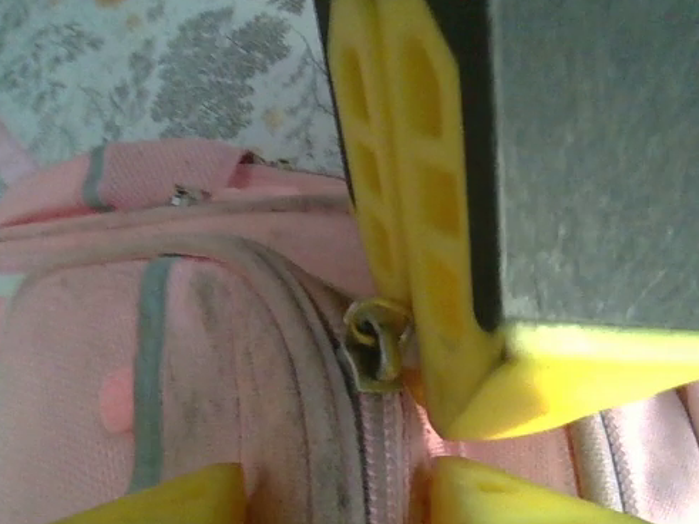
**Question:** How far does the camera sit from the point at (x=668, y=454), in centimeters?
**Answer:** 12.9 centimeters.

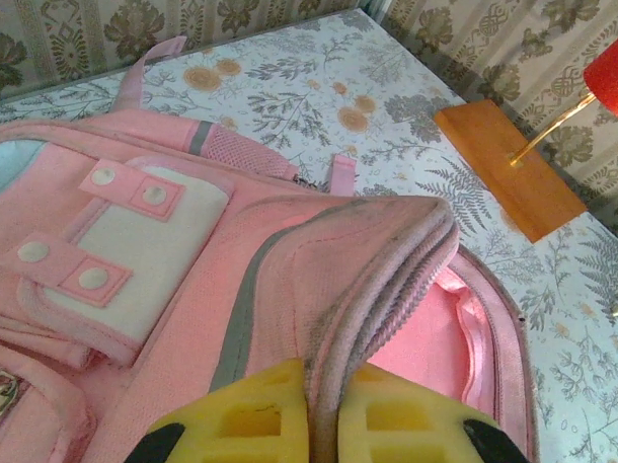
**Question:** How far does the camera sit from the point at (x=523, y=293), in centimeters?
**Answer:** 42.9 centimeters.

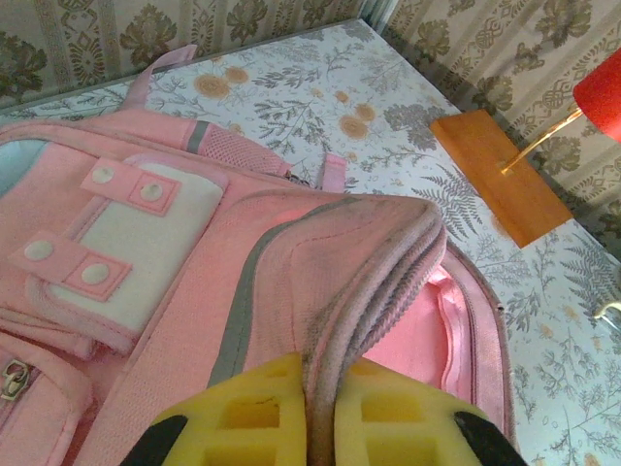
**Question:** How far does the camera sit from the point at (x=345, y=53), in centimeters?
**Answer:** 57.0 centimeters.

